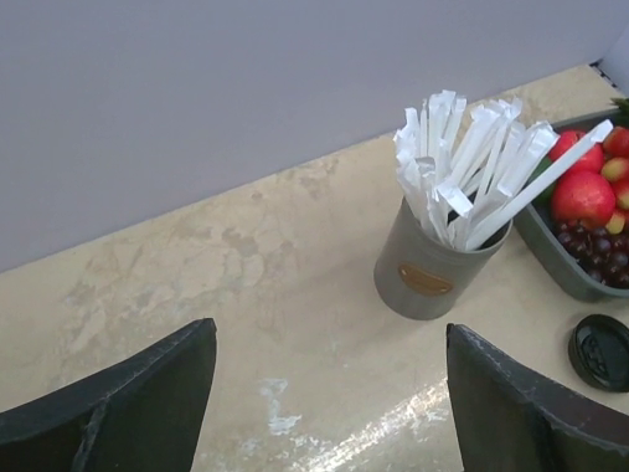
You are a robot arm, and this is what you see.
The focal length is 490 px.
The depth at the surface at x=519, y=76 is 30 inches.
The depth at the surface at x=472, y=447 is 4 inches.
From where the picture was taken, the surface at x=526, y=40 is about 27 inches away.
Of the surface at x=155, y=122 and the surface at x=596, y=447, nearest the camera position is the surface at x=596, y=447.
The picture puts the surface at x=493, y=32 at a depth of 25 inches.
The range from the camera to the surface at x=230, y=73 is 19 inches.
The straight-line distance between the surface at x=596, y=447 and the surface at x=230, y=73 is 19 inches.
